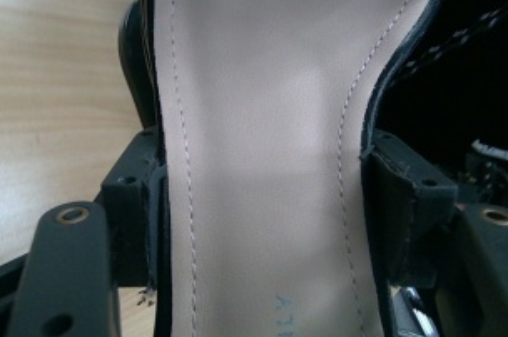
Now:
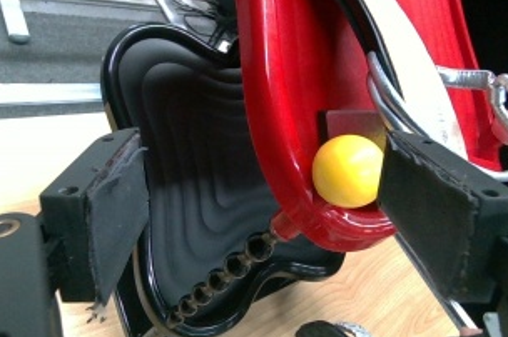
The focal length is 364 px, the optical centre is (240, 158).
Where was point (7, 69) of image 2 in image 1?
out of view
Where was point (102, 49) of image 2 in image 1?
out of view
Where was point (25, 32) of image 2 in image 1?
out of view
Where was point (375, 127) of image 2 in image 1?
out of view
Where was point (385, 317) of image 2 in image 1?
hidden
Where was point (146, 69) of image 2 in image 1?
out of view
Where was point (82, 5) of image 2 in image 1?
out of view
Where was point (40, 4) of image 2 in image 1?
out of view
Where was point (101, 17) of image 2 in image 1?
out of view
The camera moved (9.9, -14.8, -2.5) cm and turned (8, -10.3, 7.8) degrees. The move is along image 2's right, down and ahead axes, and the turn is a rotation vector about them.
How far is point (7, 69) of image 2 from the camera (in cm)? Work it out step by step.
In image 1: out of view, so can't triangulate
Estimated depth ≈ 126.4 cm
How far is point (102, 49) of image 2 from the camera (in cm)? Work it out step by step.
In image 1: out of view, so can't triangulate
Estimated depth ≈ 154.5 cm
